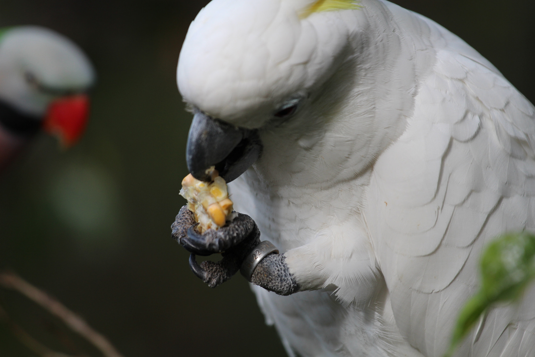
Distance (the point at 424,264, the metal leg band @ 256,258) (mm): 68
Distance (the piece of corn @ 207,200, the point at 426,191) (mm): 85
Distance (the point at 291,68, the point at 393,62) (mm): 52
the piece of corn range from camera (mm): 219
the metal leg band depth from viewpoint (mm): 234
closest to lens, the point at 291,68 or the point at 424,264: point at 291,68
